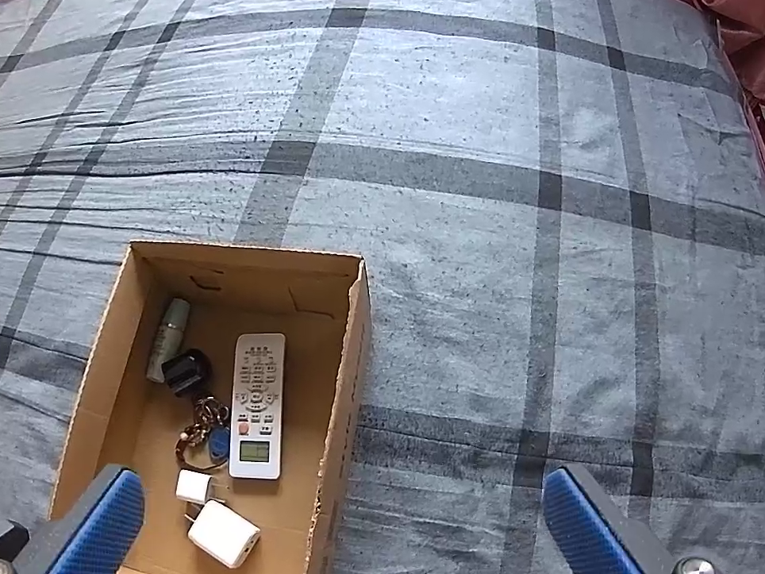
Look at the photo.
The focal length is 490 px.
Question: The white remote at (261, 354) — how long is it? Round it. Say it as you would aloud.
Answer: Thirteen centimetres.

Question: how far is it the white remote at (261, 354) to the cardboard box at (314, 297)
Round it. Say it as you would aloud.
Answer: Seven centimetres.

Question: What's the camera depth reading for the white remote at (261, 354)? Round it. Say it as you would aloud.
Answer: Forty-five centimetres.

Question: So how far away from us is the cardboard box at (314, 297) in this picture? Round it. Say it as you would aloud.
Answer: Forty-five centimetres.

